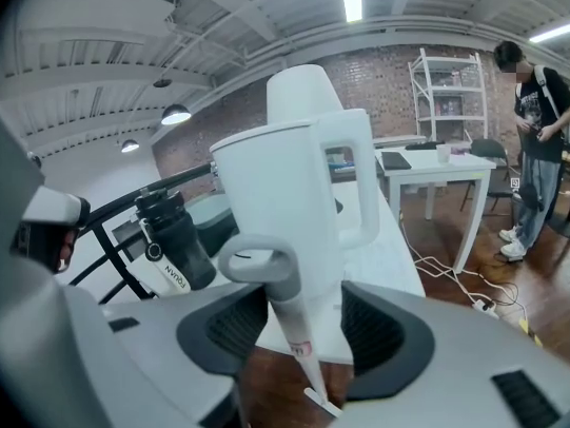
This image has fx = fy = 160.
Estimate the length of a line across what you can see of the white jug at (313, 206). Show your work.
Real span ≈ 16.1 cm
Endpoints: (238, 223), (377, 192)
Span in pixels = √((377 - 238)² + (223 - 192)²) = 142 px
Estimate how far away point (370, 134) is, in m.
0.147
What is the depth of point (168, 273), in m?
0.189
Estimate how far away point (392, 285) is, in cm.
19.2
